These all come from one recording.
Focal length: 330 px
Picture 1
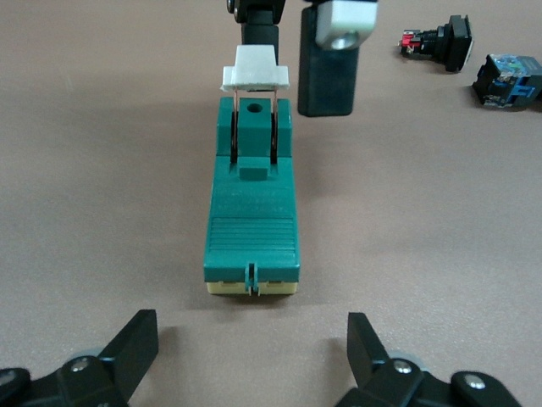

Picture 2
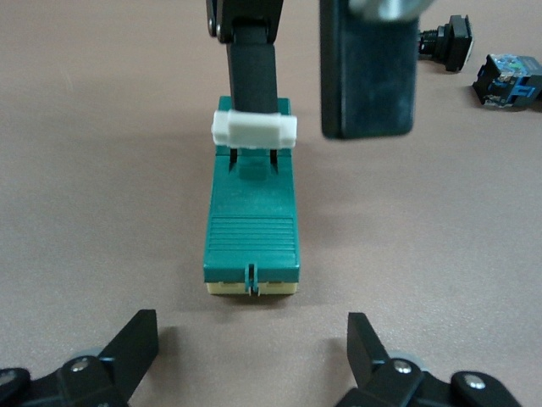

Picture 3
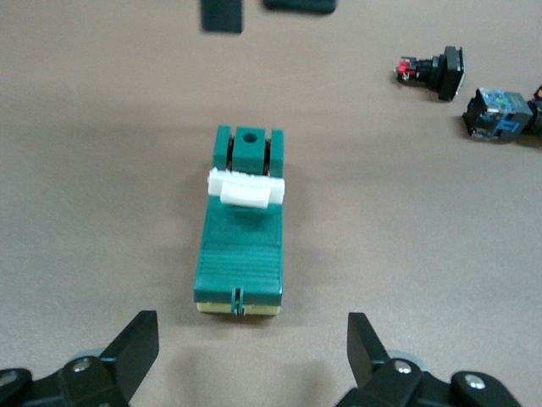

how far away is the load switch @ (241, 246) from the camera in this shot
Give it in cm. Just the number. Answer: 17.2
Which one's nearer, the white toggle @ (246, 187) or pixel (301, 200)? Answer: white toggle @ (246, 187)
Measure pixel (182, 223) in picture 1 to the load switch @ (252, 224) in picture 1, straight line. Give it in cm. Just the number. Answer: 5.4
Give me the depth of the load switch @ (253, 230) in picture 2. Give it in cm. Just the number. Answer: 15.5
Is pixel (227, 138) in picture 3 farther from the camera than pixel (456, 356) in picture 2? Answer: yes
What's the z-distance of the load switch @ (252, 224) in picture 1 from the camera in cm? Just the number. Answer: 15.7
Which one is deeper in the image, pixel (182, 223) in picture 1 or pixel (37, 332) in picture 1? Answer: pixel (182, 223) in picture 1
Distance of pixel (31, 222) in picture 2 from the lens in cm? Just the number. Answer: 18.6
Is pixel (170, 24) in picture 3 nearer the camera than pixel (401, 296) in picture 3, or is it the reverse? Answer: pixel (401, 296) in picture 3
